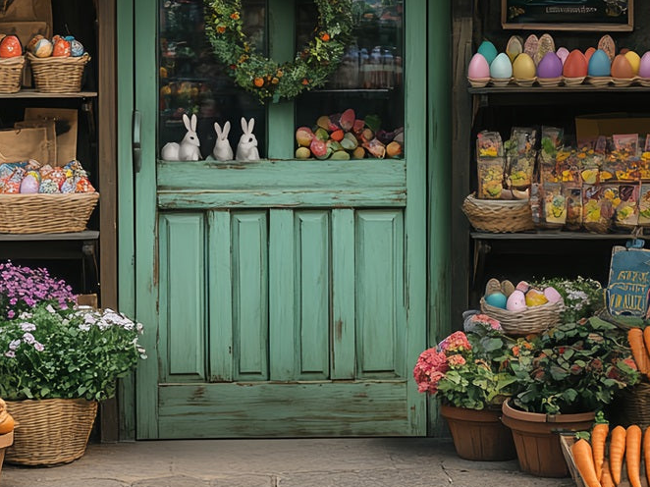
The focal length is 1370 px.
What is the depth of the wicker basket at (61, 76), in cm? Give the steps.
Edge pixels: (26, 57), (89, 56)
Physical size ≈ 31.2 cm
Size in the image = sqrt((89 - 26)^2 + (57 - 56)^2) = 63 px
Distance from the camera = focal length * physical size / size in the image = 1370 * 31.2 / 63 = 678.5 cm
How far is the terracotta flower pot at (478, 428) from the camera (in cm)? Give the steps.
Edge pixels: (441, 405), (515, 457)
Physical size ≈ 42.7 cm
Size in the image = sqrt((515 - 441)^2 + (457 - 405)^2) = 90 px
Distance from the camera = focal length * physical size / size in the image = 1370 * 42.7 / 90 = 650.0 cm
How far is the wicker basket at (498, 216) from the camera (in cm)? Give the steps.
Edge pixels: (463, 212), (532, 216)
Physical size ≈ 34.3 cm
Size in the image = sqrt((532 - 463)^2 + (216 - 212)^2) = 69 px
Distance from the camera = focal length * physical size / size in the image = 1370 * 34.3 / 69 = 681.0 cm
